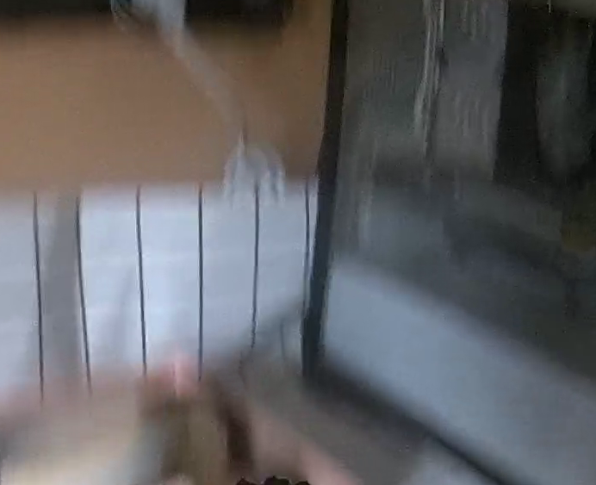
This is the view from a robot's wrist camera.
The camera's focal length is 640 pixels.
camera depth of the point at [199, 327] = 0.52 m
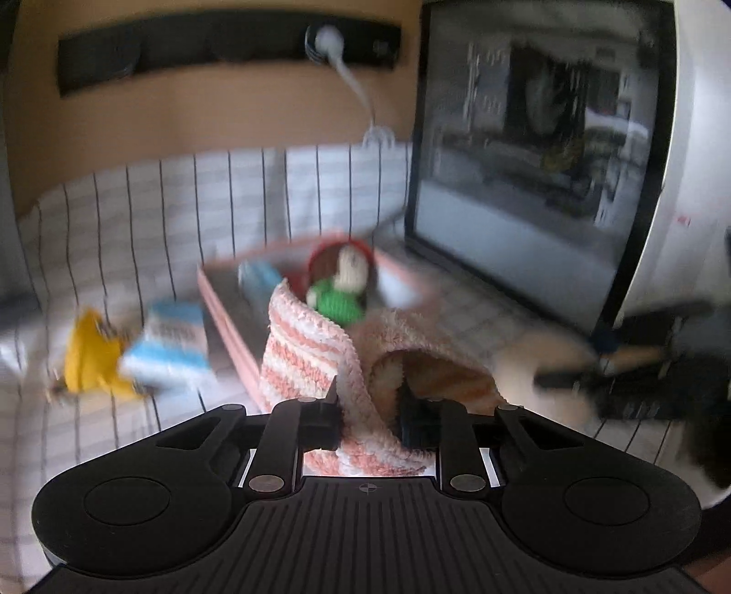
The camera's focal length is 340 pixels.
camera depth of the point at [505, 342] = 0.39 m
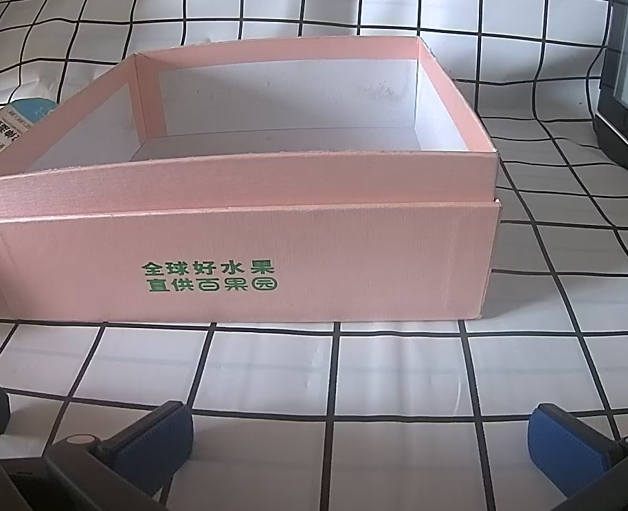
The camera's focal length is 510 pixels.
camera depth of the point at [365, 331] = 0.19 m
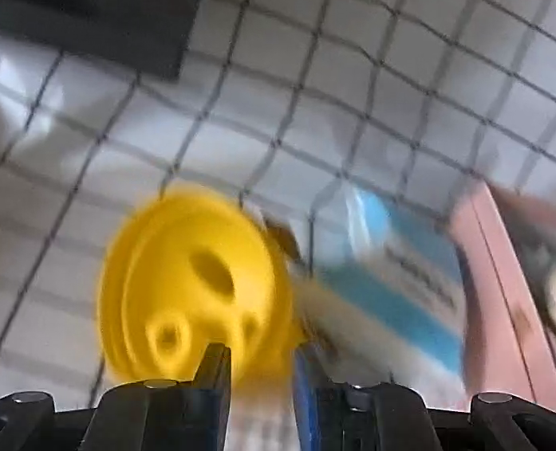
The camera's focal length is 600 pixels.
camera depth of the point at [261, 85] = 0.36 m
